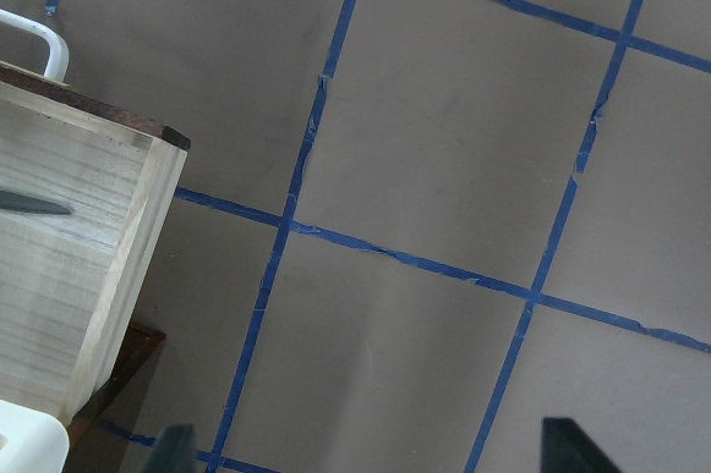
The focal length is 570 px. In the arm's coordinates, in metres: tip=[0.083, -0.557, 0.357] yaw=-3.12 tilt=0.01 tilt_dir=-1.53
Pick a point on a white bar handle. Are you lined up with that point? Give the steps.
White bar handle: at (59, 51)
Going straight down, the gripper lands at: (336, 260)
Gap right in the picture ~ -0.174 m
Gap up in the picture ~ 0.156 m
Picture right, in the arm's axes = (cos(yaw), sin(yaw)) = (cos(-3.12), sin(-3.12)) = (-1.000, -0.022)
Picture up, in the arm's axes = (-sin(yaw), cos(yaw)) = (0.022, -1.000)
Move = gap right * picture right + gap up * picture up = -0.174 * (-1.000, -0.022) + 0.156 * (0.022, -1.000) = (0.177, -0.152) m
Target = tip + move = (0.083, -0.557) + (0.177, -0.152) = (0.260, -0.709) m
Length of the move = sqrt(0.177**2 + (-0.152)**2) = 0.233 m
Lined up (within 0.02 m)? 0.233 >= 0.02, so no
